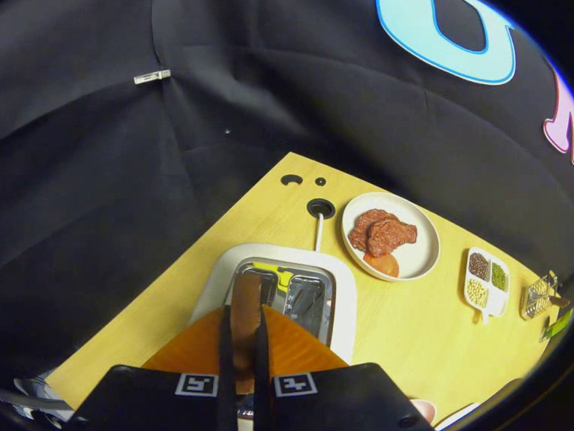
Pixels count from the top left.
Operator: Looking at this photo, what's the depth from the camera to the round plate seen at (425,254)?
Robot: 40.5 cm
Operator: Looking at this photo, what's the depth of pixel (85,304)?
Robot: 51.9 cm
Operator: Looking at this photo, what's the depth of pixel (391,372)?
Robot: 26.2 cm
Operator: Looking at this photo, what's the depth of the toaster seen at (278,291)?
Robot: 18.2 cm
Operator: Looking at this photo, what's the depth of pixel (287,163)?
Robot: 57.7 cm
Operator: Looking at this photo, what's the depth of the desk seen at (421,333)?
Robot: 30.7 cm
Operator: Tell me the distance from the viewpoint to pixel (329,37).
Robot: 36.7 cm
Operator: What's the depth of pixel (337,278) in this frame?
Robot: 19.3 cm
